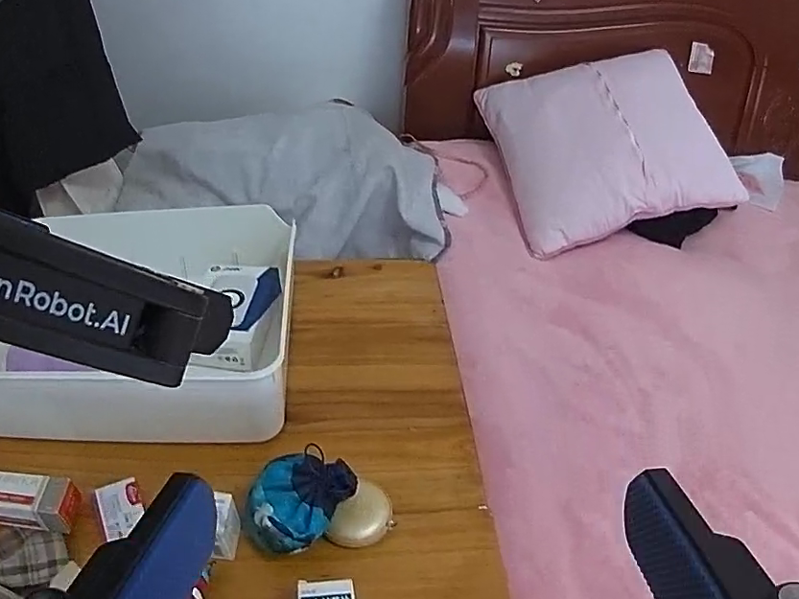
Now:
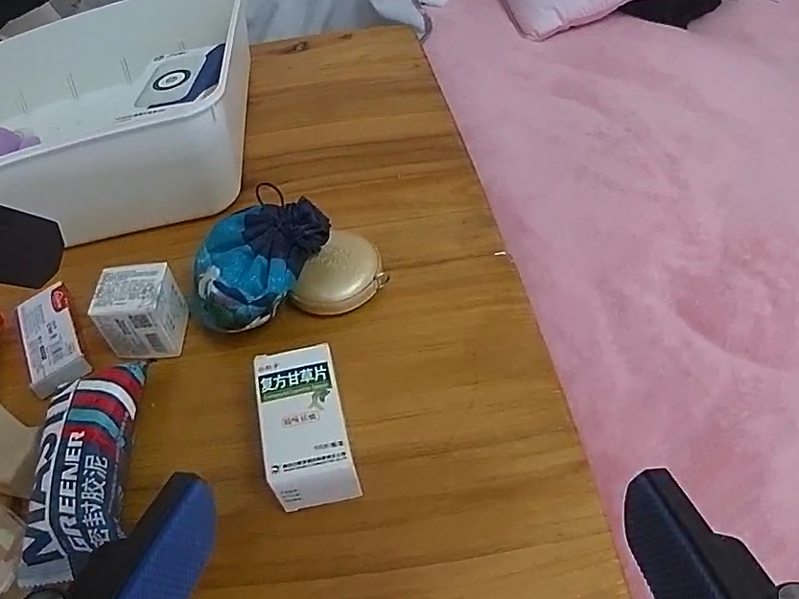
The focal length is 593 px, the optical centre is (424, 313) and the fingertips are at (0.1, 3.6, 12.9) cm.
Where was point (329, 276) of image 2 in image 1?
[353, 519]
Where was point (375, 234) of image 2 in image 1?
[389, 481]
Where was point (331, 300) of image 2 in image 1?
[353, 538]
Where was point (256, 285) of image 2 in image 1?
[301, 525]
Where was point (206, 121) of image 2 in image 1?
[266, 383]
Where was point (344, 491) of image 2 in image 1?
out of view
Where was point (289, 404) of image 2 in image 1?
out of view
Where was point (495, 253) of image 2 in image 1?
[478, 507]
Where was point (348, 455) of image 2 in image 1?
out of view
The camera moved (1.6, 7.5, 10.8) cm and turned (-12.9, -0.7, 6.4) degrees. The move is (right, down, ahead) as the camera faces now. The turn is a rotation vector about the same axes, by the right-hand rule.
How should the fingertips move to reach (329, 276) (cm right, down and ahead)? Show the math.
Same point in image 1: (353, 519)
Lens distortion: too large to triangulate
Estimated depth ≈ 29.9 cm
Right of the camera = (x − centre x) × depth ÷ focal length = (329 − 424) × 29.9 ÷ 593 = -4.8 cm
Down from the camera = (y − centre y) × depth ÷ focal length = (276 − 313) × 29.9 ÷ 593 = -1.9 cm
Offset = (right, down, depth) − fingertips = (-4.8, -1.9, 29.9) − (0.1, 3.6, 12.9) = (-4.9, -5.5, 17.0) cm
Between the fingers? no
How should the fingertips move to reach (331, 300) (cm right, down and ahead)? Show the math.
Same point in image 1: (353, 538)
Lens distortion: too large to triangulate
Estimated depth ≈ 29.6 cm
Right of the camera = (x − centre x) × depth ÷ focal length = (331 − 424) × 29.6 ÷ 593 = -4.6 cm
Down from the camera = (y − centre y) × depth ÷ focal length = (300 − 313) × 29.6 ÷ 593 = -0.6 cm
Offset = (right, down, depth) − fingertips = (-4.6, -0.6, 29.6) − (0.1, 3.6, 12.9) = (-4.7, -4.2, 16.7) cm
Between the fingers? no
